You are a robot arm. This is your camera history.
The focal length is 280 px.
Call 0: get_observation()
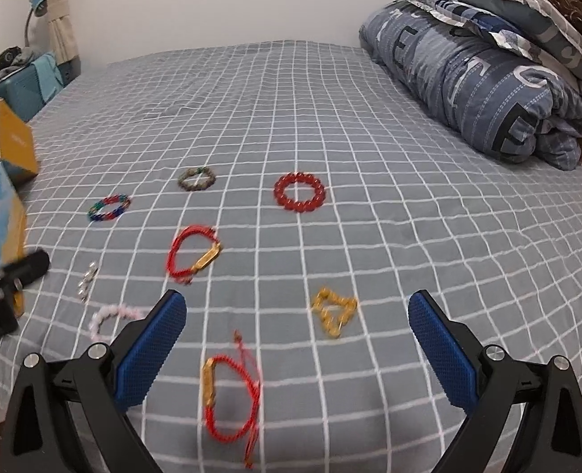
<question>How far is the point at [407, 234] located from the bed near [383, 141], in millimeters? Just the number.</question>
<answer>255</answer>
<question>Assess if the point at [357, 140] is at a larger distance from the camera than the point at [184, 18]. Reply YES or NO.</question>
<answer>NO.</answer>
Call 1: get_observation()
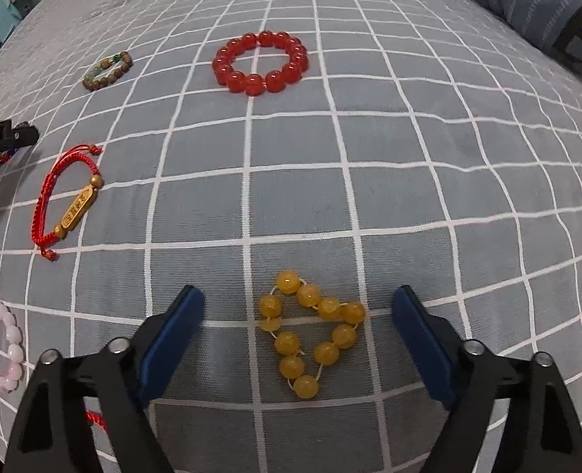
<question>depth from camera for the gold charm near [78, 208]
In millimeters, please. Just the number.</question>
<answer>123</answer>
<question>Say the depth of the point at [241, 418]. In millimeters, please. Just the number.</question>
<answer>94</answer>
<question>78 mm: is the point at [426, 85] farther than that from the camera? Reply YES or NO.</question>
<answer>YES.</answer>
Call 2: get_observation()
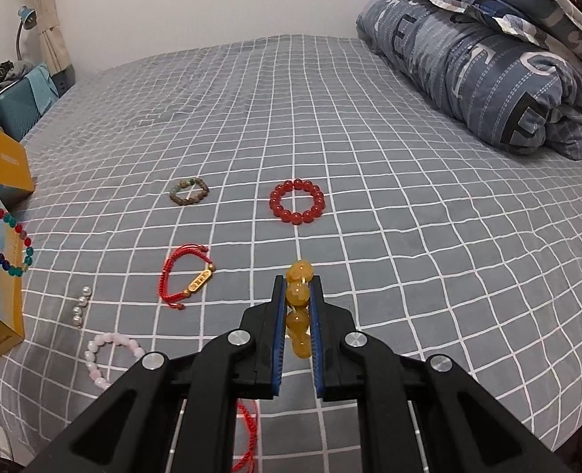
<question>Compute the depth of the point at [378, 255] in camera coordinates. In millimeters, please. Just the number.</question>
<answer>286</answer>
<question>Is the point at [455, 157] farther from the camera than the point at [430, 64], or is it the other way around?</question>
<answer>point at [430, 64]</answer>
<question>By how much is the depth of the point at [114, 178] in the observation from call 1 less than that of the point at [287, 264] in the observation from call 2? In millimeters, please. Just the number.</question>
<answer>151</answer>
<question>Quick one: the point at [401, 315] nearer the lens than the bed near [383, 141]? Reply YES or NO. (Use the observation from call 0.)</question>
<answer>YES.</answer>
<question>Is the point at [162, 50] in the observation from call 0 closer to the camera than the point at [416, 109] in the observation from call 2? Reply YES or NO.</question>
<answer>NO.</answer>
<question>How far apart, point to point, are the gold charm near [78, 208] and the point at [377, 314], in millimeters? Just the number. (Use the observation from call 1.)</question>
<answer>165</answer>
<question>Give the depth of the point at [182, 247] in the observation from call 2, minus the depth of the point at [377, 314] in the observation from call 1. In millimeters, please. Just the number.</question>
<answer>190</answer>
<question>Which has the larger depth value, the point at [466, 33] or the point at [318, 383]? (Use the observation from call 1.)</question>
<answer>point at [466, 33]</answer>
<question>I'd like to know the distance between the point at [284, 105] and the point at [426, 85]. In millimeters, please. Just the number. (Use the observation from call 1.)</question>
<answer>103</answer>
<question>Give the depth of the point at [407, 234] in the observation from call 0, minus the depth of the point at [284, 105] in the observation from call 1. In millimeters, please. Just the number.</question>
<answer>170</answer>
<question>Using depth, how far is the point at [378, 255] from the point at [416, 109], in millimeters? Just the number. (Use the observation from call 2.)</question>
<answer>488</answer>
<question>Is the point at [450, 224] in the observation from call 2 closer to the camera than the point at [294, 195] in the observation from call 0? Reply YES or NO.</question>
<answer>YES.</answer>
